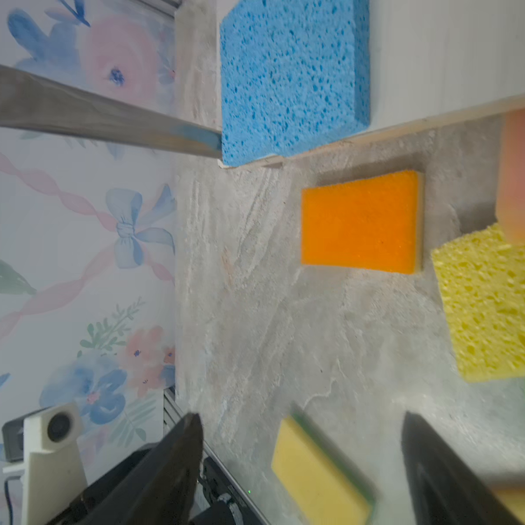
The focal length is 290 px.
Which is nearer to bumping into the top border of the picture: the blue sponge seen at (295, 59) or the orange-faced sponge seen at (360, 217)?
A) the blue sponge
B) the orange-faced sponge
A
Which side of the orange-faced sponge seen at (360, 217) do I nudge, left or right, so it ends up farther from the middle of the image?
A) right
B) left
B
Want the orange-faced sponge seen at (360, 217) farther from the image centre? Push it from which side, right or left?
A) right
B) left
B
